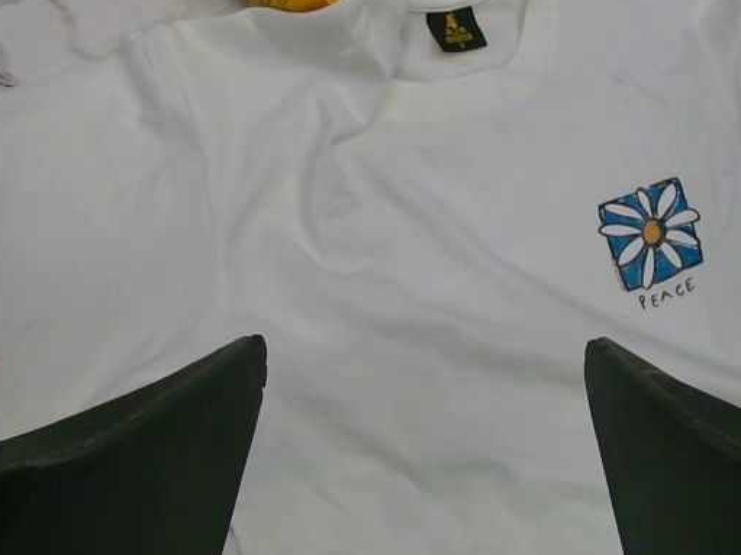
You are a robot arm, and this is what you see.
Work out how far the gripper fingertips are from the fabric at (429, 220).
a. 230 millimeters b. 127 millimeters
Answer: a
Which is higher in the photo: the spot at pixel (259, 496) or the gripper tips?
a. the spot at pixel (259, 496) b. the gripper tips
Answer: b
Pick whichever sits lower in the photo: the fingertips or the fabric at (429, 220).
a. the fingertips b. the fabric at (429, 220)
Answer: a
